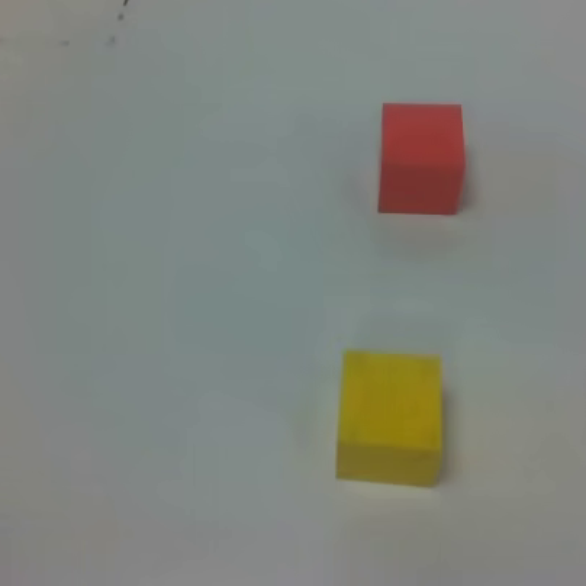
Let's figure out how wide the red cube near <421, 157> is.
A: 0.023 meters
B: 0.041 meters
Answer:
B: 0.041 meters
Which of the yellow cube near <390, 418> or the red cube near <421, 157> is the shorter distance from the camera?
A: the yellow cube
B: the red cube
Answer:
A: the yellow cube
